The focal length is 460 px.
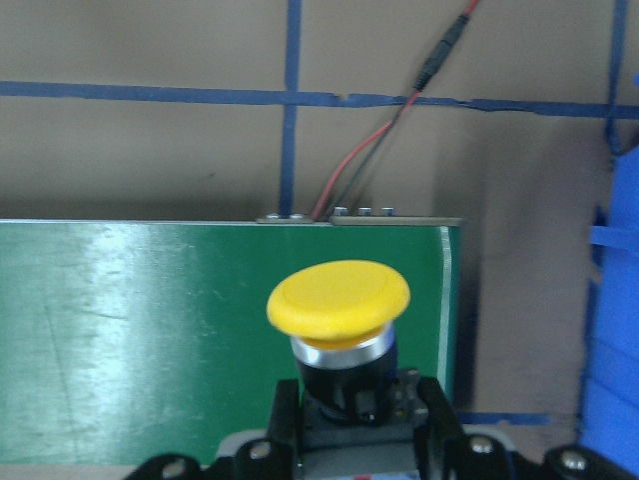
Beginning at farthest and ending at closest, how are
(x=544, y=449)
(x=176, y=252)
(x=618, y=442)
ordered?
(x=544, y=449)
(x=618, y=442)
(x=176, y=252)

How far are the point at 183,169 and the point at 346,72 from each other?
13.6 cm

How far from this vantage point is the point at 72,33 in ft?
1.051

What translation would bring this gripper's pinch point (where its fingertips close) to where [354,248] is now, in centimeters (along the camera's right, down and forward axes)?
(0.8, -5.4, 11.5)

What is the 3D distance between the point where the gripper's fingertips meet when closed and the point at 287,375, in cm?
13.0

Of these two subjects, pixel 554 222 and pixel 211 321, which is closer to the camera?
pixel 211 321

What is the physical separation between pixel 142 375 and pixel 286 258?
0.113 metres

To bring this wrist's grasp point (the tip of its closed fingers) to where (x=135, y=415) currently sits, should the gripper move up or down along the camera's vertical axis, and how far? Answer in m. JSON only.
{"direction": "down", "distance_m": 0.048}

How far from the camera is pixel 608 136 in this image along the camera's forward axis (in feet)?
1.106

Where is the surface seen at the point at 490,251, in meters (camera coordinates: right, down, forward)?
(0.127, 0.007, 0.346)

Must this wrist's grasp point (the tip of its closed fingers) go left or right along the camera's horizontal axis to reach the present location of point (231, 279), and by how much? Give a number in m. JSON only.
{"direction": "left", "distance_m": 0.066}

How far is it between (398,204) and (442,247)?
73 mm

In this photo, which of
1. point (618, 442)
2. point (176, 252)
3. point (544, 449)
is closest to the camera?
point (176, 252)

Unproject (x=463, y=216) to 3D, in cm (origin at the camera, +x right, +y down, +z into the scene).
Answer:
(10.6, -1.9, 34.2)

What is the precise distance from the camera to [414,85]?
1.081 feet

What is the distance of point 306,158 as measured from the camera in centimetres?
33.6

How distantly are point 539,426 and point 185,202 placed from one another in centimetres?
32.3

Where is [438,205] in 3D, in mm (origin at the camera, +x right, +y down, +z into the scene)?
(87, -27, 341)

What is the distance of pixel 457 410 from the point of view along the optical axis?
1.183ft

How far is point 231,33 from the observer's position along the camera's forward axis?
32.2 cm

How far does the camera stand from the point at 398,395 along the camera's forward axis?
0.476 feet

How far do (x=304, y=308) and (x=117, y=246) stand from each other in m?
0.177

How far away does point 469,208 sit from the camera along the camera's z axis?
1.121ft

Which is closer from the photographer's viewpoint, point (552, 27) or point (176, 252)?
point (176, 252)

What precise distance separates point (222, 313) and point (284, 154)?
0.125 metres

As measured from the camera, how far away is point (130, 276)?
0.901ft

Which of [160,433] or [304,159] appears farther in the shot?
[304,159]
